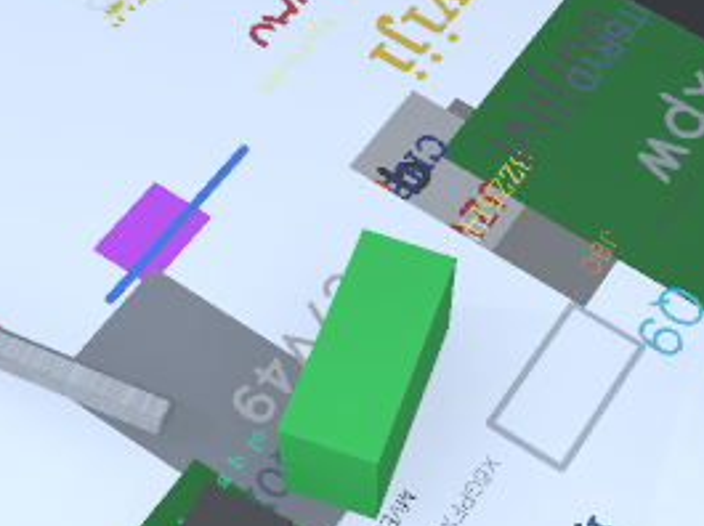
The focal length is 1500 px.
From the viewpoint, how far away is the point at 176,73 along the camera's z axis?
1.404 feet

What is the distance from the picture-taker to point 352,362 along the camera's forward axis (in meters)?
0.34

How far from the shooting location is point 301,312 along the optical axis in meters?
0.39

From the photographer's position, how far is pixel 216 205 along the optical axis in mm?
407

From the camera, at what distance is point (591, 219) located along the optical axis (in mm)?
404

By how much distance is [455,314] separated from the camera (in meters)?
0.39
